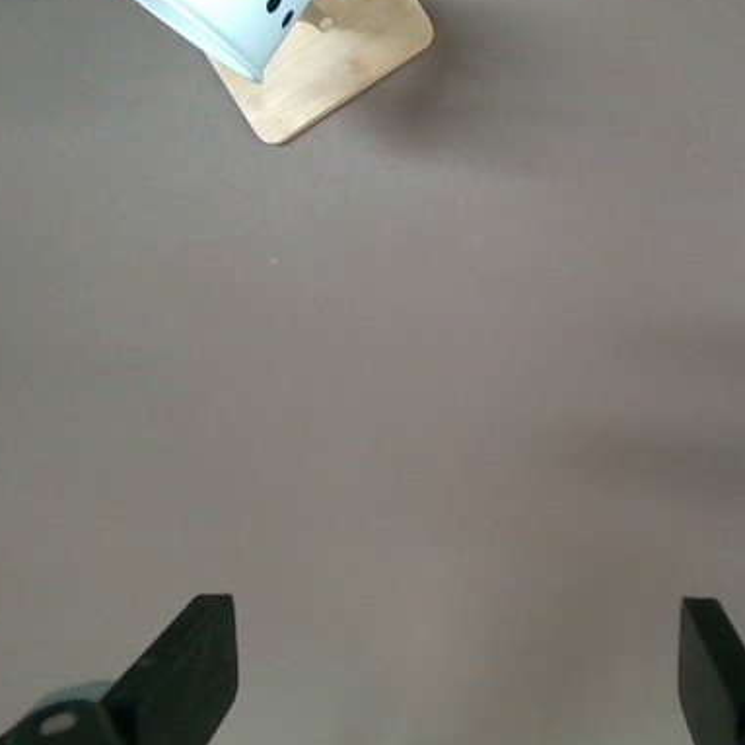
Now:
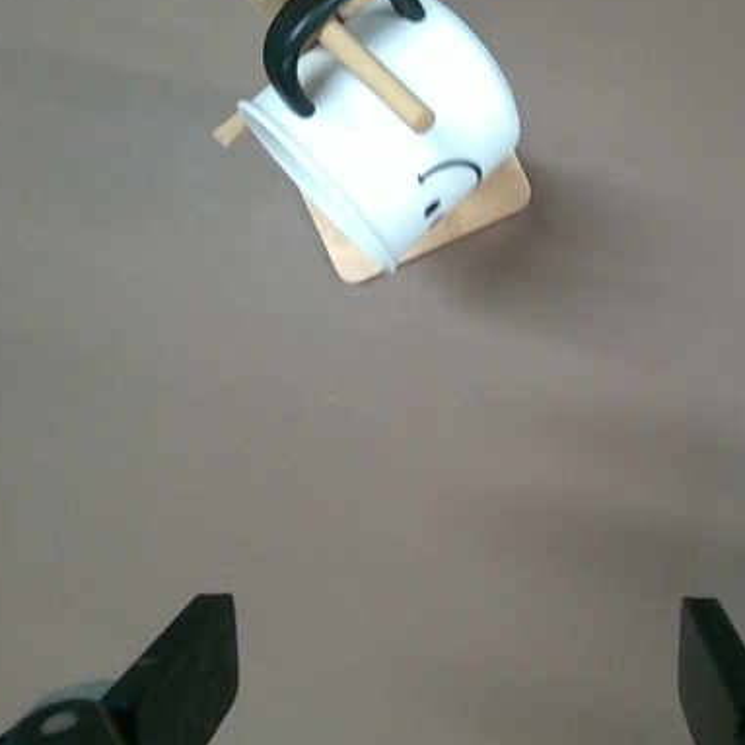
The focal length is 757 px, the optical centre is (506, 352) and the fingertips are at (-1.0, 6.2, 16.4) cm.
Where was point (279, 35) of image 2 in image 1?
out of view
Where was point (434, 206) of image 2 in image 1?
[276, 0]
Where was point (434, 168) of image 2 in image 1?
out of view
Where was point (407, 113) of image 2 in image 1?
out of view
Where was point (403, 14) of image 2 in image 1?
out of view
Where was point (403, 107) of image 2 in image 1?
out of view
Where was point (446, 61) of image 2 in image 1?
out of view
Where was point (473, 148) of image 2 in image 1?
out of view
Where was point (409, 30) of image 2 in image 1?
out of view
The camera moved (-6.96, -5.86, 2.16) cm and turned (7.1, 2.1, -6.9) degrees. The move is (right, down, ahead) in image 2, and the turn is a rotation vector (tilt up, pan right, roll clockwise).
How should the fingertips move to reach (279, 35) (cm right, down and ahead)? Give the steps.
Same point in image 1: out of view, so can't triangulate
Estimated depth ≈ 25.7 cm
Right of the camera ≈ -7.8 cm
Down from the camera ≈ -10.9 cm
Offset = (right, down, depth) - fingertips = (-7.8, -10.9, 25.7) - (-1.0, 6.2, 16.4) = (-6.8, -17.1, 9.3) cm
Between the fingers? no
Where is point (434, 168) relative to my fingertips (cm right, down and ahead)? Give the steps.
Same point in image 1: out of view, so can't triangulate
Estimated depth ≈ 30.3 cm
Right of the camera = (x - centre x) × depth / focal length = (434 - 506) × 30.3 / 757 = -2.9 cm
Down from the camera = (y - centre y) × depth / focal length = (168 - 352) × 30.3 / 757 = -7.4 cm
Offset = (right, down, depth) - fingertips = (-2.9, -7.4, 30.3) - (-1.0, 6.2, 16.4) = (-1.9, -13.6, 13.9) cm
Between the fingers? no
